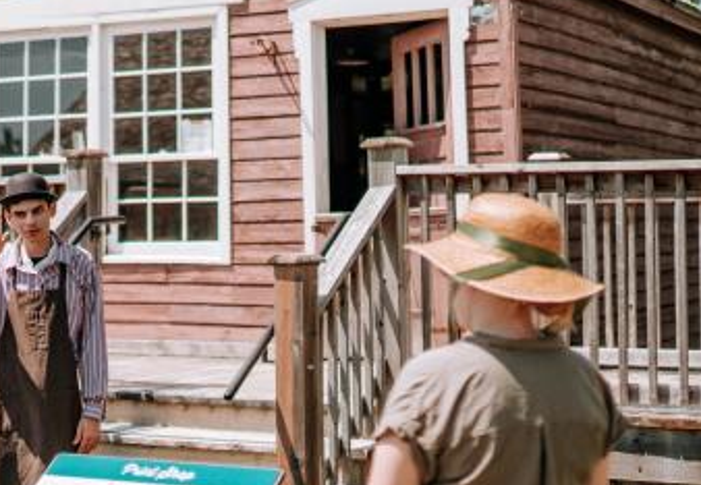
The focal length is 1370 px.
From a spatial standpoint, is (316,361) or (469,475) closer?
(469,475)

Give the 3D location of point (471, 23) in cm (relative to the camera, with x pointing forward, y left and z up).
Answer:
(914, -80, 145)

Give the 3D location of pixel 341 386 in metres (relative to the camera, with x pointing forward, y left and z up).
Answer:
(6.57, 0.05, -0.68)

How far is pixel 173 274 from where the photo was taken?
32.8 ft

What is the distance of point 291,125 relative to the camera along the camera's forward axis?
965 cm

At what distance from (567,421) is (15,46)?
28.7 ft

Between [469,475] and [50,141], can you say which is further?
[50,141]

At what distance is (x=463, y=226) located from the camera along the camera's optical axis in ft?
9.41

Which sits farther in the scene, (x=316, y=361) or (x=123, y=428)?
(x=123, y=428)

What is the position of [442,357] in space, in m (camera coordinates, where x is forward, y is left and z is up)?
(2.63, -0.17, -0.22)

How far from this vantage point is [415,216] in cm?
757

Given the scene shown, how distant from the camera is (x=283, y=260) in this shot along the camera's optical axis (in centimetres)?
618

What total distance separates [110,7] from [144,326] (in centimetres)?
242

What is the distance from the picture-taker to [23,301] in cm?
567

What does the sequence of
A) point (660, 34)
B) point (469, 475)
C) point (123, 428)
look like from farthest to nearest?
point (660, 34), point (123, 428), point (469, 475)

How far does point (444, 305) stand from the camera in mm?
6938

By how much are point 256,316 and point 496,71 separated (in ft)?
7.89

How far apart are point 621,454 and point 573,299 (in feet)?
13.4

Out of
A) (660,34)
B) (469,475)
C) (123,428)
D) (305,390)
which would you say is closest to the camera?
(469,475)

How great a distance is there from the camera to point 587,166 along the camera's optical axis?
6.46 meters

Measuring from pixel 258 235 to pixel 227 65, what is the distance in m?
1.26

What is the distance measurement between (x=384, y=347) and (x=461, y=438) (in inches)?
166

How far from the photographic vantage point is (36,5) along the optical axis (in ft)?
34.0
